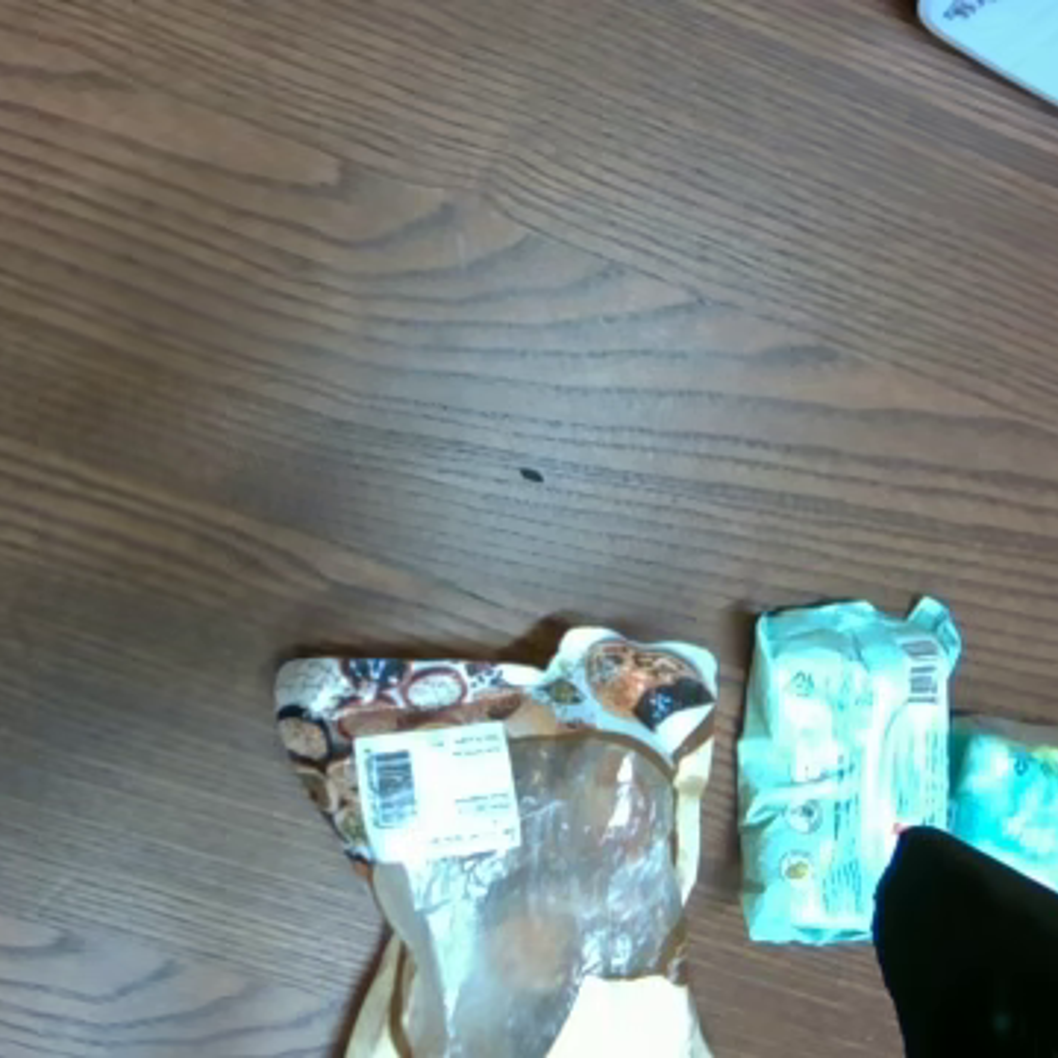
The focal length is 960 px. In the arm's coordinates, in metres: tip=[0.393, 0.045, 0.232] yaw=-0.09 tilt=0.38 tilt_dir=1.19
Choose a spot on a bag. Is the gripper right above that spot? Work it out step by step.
Bag: at (536, 865)
Spot straight below the gripper: (336, 563)
Gap right in the image ≈ 0.064 m
Gap up in the image ≈ -0.095 m
Image right, in the arm's axes = (cos(yaw), sin(yaw)) = (cos(-0.09), sin(-0.09)) = (0.996, -0.090)
Image up, in the arm's axes = (-sin(yaw), cos(yaw)) = (0.090, 0.996)
Move = gap right × image right + gap up × image up = 0.064 × (0.996, -0.090) + (-0.095) × (0.090, 0.996) = (0.055, -0.100) m
Goal = tip + move = (0.393, 0.045) + (0.055, -0.100) = (0.448, -0.055) m
Distance to move = √(0.055² + (-0.100)²) = 0.114 m
Lined up (within 0.02 m)? 0.114 ≥ 0.02, so no
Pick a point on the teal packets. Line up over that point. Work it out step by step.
Teal packets: at (841, 768)
Spot straight below the gripper: (336, 563)
Gap right in the image ≈ 0.176 m
Gap up in the image ≈ -0.069 m
Image right, in the arm's axes = (cos(yaw), sin(yaw)) = (cos(-0.09), sin(-0.09)) = (0.996, -0.090)
Image up, in the arm's axes = (-sin(yaw), cos(yaw)) = (0.090, 0.996)
Move = gap right × image right + gap up × image up = 0.176 × (0.996, -0.090) + (-0.069) × (0.090, 0.996) = (0.169, -0.085) m
Goal = tip + move = (0.393, 0.045) + (0.169, -0.085) = (0.562, -0.040) m
Distance to move = √(0.169² + (-0.085)²) = 0.189 m
Lined up already (within 0.02 m)? 0.189 ≥ 0.02, so no
